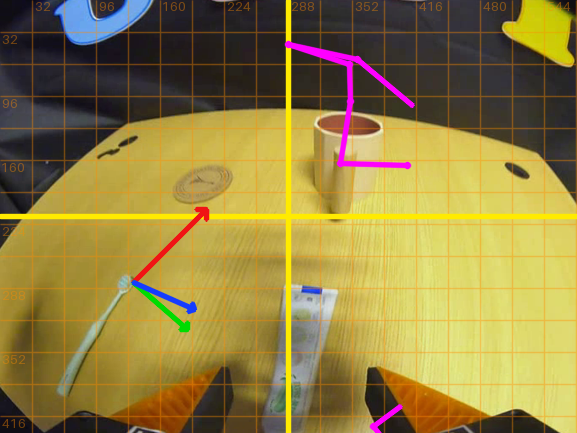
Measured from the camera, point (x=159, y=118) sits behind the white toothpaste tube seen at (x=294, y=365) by 0.48 m.
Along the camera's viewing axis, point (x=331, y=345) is 0.20 m out.
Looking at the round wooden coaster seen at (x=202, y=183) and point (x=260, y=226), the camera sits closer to point (x=260, y=226).
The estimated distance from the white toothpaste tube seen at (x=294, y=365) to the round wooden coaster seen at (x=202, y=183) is 0.31 m.
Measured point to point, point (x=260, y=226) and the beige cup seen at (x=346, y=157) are 0.13 m apart.
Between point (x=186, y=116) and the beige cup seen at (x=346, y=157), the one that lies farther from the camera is point (x=186, y=116).
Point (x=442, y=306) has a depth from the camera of 0.21 m.
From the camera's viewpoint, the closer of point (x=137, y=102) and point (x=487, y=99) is point (x=487, y=99).
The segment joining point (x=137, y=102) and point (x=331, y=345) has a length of 0.74 m.
